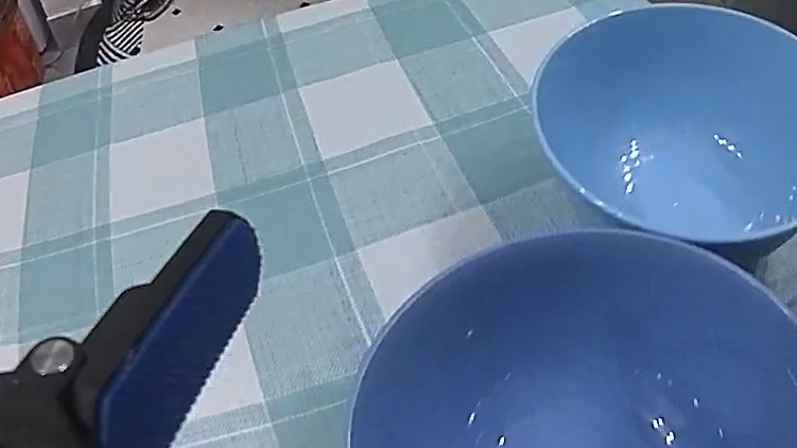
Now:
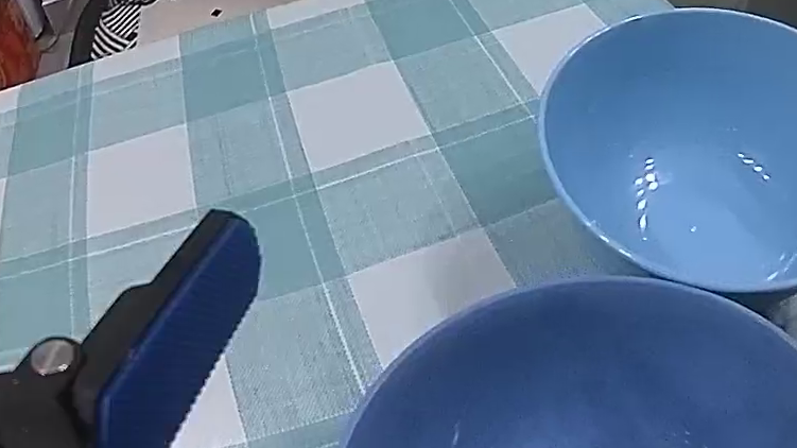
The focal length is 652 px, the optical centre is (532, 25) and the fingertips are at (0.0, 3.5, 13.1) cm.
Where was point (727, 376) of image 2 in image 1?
[706, 324]
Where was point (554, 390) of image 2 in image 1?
[546, 336]
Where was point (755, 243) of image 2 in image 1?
[733, 215]
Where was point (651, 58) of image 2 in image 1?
[633, 50]
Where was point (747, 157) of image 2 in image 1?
[722, 138]
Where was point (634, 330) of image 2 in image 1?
[618, 278]
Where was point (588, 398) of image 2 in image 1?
[575, 347]
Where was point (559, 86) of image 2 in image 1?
[548, 75]
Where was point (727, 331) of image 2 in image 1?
[706, 282]
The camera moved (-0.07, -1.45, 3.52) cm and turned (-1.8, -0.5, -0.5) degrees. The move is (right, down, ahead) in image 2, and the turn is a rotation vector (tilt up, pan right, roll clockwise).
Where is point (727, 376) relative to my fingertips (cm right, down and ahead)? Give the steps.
Same point in image 1: (706, 324)
Lens distortion: too large to triangulate
Depth: about 19.7 cm
Right of the camera: about 6.8 cm
Down from the camera: about 12.3 cm
Offset = (right, down, depth) - fingertips = (6.8, 12.3, 19.7) - (0.0, 3.5, 13.1) = (6.8, 8.8, 6.6) cm
Would the fingertips close on that exact spot? no
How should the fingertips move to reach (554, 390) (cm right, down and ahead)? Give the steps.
Same point in image 1: (546, 336)
Lens distortion: too large to triangulate
Depth: about 21.1 cm
Right of the camera: about 0.8 cm
Down from the camera: about 13.3 cm
Offset = (right, down, depth) - fingertips = (0.8, 13.3, 21.1) - (0.0, 3.5, 13.1) = (0.8, 9.8, 8.0) cm
Would the fingertips close on that exact spot? no
